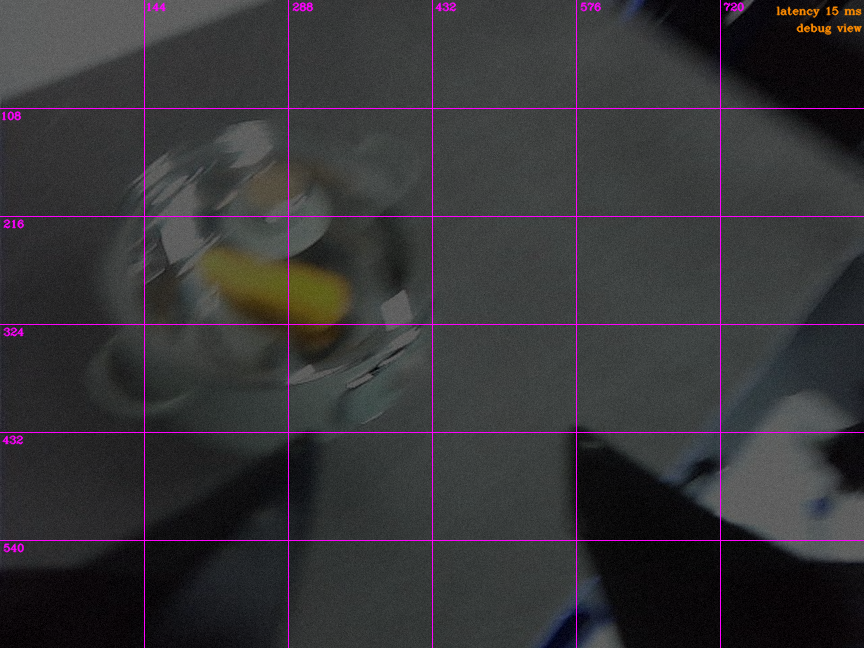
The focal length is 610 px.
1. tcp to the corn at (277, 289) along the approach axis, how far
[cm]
35.5
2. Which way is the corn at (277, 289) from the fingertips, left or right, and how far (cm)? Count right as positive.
-13.2
